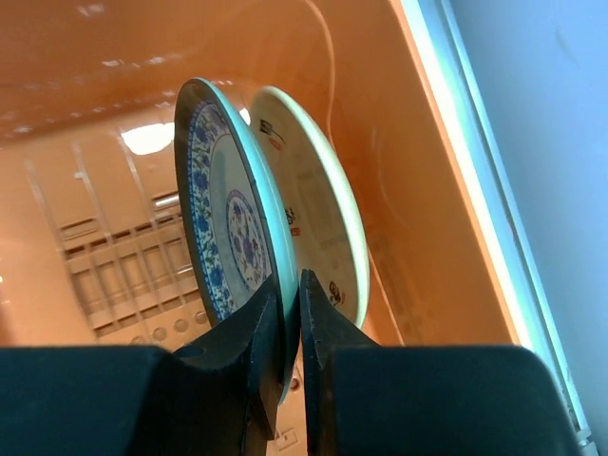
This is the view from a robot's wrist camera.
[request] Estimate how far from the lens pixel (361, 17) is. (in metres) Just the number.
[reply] 0.183
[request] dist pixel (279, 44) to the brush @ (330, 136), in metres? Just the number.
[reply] not in frame
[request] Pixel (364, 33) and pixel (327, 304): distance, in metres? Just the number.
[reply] 0.146
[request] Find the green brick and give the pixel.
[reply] not found
